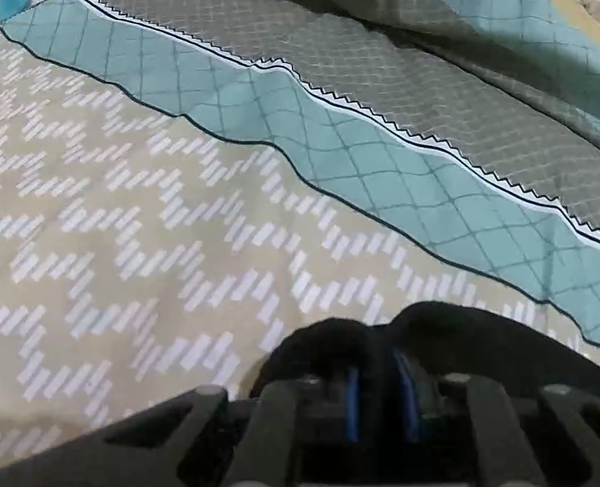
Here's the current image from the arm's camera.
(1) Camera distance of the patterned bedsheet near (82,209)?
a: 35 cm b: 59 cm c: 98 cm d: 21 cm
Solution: d: 21 cm
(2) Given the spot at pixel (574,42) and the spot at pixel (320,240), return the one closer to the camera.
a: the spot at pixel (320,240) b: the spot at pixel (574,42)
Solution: a: the spot at pixel (320,240)
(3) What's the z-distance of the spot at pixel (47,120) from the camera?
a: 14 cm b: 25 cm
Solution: b: 25 cm
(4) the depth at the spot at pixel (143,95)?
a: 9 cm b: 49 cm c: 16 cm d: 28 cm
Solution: d: 28 cm
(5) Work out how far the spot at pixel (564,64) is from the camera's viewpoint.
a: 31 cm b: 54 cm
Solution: a: 31 cm
